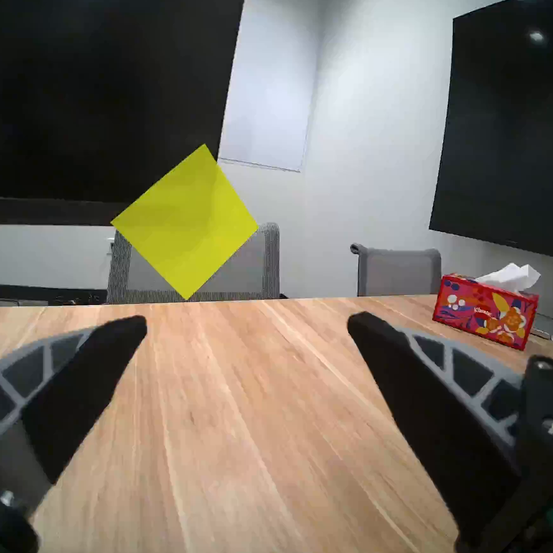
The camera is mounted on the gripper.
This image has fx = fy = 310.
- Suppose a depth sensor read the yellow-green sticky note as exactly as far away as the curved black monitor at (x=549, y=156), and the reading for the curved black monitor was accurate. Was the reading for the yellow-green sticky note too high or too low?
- Too high
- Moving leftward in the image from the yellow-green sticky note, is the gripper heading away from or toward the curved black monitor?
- Away from
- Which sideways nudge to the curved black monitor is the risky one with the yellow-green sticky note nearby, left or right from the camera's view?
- Left
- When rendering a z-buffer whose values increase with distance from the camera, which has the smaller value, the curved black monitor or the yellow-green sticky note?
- The yellow-green sticky note
